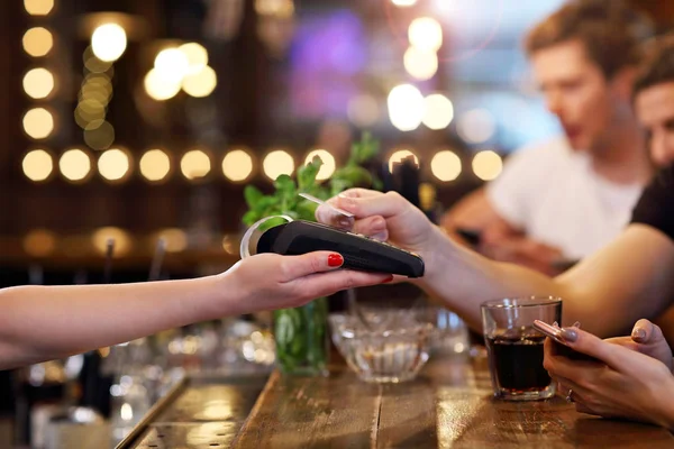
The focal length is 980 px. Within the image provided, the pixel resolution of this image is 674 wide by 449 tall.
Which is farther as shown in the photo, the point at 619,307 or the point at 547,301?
the point at 619,307

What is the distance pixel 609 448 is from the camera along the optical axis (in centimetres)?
108

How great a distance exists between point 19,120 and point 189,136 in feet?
4.16

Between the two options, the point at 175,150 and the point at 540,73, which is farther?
the point at 175,150

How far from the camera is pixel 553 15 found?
3.51m

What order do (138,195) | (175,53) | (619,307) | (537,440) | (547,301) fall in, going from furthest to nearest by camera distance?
(138,195) > (175,53) > (619,307) > (547,301) > (537,440)

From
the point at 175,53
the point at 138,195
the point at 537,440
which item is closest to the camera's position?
the point at 537,440

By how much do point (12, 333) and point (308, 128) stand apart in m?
6.60

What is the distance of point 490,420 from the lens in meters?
1.23

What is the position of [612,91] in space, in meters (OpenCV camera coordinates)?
(0.98, -0.47, 3.48)

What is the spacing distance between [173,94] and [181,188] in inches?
44.4

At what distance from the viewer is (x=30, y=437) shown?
223 cm

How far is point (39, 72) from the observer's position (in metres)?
7.37

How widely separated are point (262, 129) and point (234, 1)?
5.53 ft

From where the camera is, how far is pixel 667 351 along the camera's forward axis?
130 cm

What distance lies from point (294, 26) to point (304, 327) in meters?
6.32

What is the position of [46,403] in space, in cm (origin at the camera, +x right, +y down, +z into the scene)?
(-68, 42, 229)

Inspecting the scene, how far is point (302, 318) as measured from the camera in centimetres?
177

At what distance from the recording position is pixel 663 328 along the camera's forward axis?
6.34 ft

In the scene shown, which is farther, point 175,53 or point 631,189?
point 175,53

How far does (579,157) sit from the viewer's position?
3.67 m

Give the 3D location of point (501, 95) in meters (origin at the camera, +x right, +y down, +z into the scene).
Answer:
(1.30, -1.01, 7.75)

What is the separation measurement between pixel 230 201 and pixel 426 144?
5.13 feet
